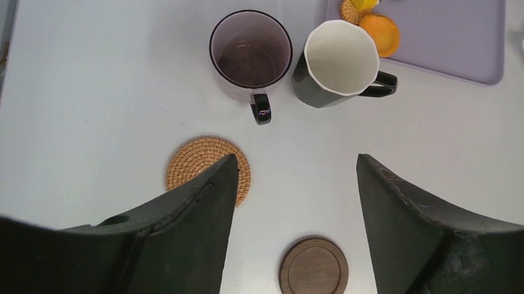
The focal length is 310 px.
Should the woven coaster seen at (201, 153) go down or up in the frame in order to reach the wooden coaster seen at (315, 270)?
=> down
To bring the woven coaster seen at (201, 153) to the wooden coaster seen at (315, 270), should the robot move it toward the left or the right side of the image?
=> right
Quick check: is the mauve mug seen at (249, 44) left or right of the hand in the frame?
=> left
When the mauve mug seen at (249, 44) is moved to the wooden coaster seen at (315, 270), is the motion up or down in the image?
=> down
